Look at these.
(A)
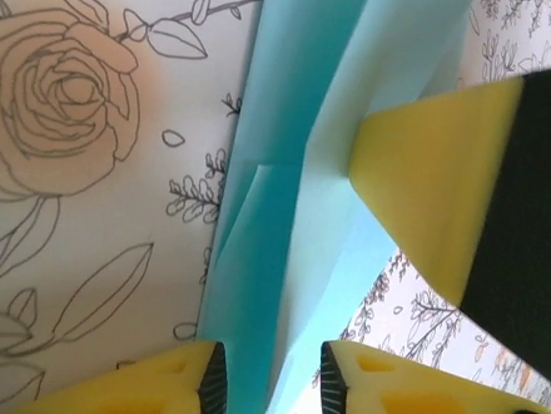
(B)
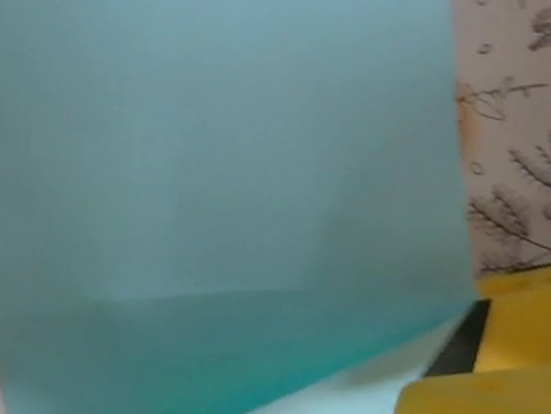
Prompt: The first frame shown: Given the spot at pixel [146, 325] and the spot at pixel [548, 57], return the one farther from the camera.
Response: spot at pixel [548, 57]

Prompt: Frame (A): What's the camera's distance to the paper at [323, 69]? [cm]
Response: 10.4

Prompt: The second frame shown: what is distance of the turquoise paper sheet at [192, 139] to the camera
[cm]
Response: 12.7

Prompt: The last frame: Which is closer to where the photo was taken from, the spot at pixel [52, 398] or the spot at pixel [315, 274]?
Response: spot at pixel [52, 398]

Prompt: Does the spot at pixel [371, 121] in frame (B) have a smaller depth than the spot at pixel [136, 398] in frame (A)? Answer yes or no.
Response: No

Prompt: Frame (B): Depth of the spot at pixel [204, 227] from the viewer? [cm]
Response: 13.0

